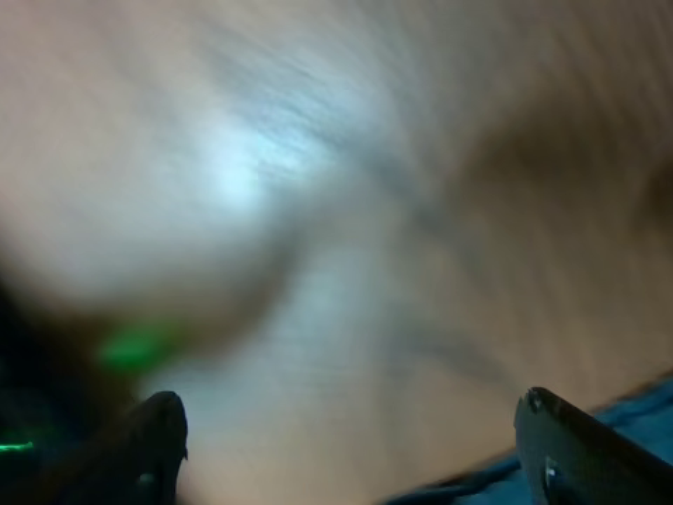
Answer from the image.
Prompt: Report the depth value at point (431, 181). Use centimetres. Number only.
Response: 13.9

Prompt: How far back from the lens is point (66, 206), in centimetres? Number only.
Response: 18.5

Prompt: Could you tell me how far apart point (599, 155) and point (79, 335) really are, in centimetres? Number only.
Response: 22.1

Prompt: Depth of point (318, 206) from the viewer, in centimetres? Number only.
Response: 15.3

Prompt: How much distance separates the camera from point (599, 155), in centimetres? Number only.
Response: 12.3

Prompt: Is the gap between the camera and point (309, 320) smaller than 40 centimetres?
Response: Yes.

